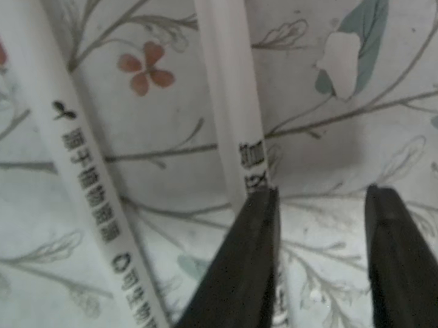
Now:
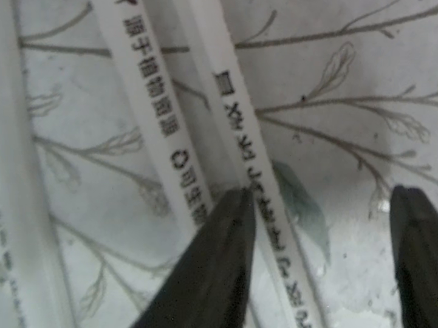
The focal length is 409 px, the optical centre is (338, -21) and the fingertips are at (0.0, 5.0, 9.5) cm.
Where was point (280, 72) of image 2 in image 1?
[209, 176]
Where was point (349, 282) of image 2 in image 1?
out of view
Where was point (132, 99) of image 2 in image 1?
[76, 209]
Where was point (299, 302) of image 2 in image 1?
out of view
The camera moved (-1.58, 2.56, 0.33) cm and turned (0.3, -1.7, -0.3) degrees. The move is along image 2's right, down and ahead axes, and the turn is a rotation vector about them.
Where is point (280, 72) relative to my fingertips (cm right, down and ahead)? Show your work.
In image 1: (209, 176)
Lens distortion: small
Corrected for the turn = (209, 176) rotated by (-0.3, 1.7, 0.3) degrees = (221, 176)
Parallax in y = 176 - 72 = 104 px
Pixels from centre = 176 - (-21) = 197 px
Depth = (focal length · move down - pixels from centre · move ahead) / parallax = (409 · 2.56 - 197 · 0.33) / 104 = (1047.04 - 65.01) / 104 = 982.03 / 104 = 9.4 cm
Right of the camera ≈ -1.3 cm
Down from the camera ≈ 2.0 cm
Offset = (right, down, depth) - fingertips = (-1.3, 2.0, 9.4) - (0.0, 5.0, 9.5) = (-1.3, -3.0, -0.1) cm
Between the fingers? no
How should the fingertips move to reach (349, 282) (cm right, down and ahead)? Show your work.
In image 1: out of view, so can't triangulate
Depth ≈ 11.0 cm
Right of the camera ≈ 0.3 cm
Down from the camera ≈ 7.7 cm
Offset = (right, down, depth) - fingertips = (0.3, 7.7, 11.0) - (0.0, 5.0, 9.5) = (0.3, 2.7, 1.5) cm
Between the fingers? no
